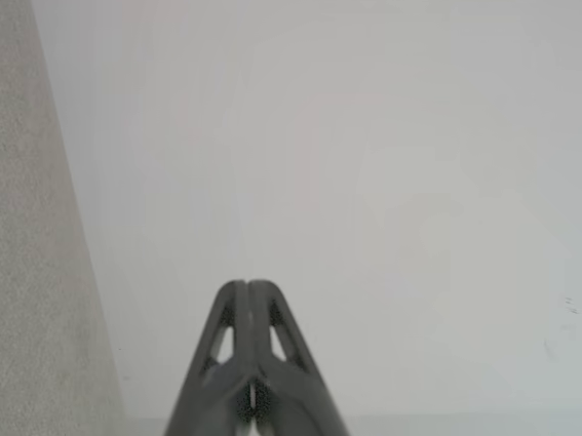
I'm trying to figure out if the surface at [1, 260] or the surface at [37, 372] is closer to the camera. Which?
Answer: surface at [1, 260]
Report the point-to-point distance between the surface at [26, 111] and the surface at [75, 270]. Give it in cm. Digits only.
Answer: 13.8
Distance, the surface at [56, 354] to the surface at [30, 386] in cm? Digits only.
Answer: 4.7
